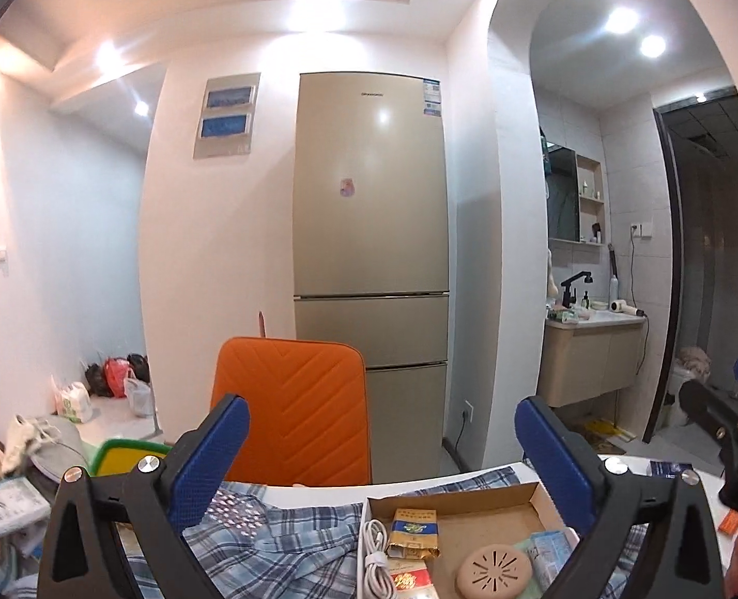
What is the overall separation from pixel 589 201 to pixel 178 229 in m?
2.389

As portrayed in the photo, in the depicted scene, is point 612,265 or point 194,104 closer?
point 194,104

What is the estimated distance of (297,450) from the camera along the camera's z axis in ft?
1.962

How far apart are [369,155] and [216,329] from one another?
1.086 m

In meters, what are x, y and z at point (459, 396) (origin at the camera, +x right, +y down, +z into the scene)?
(0.462, 0.498, 1.535)

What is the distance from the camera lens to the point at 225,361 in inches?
25.21

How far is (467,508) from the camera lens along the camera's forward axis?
1.101 feet

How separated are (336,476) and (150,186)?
1632mm

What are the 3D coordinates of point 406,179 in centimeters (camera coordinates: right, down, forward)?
(12.1, -39.5, 98.8)

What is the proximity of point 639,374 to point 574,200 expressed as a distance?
1.167m

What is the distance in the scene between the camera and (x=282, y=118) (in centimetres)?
136.9

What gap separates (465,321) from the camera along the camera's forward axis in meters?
1.474

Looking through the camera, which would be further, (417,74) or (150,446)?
(417,74)

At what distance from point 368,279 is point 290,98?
1.106m

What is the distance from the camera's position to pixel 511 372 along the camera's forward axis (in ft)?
3.923

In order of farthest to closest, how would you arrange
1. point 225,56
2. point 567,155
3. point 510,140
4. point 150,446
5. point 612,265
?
1. point 612,265
2. point 567,155
3. point 225,56
4. point 510,140
5. point 150,446

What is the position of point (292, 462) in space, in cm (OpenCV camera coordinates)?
(-16.5, 34.5, 59.8)

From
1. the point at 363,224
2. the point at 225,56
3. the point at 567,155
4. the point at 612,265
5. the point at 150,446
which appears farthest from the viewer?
the point at 612,265

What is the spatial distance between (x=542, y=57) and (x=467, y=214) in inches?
45.56

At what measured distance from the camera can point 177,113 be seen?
1.280 meters

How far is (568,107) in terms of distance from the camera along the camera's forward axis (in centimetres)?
155.6

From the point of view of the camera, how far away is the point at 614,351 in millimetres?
1260

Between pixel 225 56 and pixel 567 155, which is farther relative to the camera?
pixel 567 155
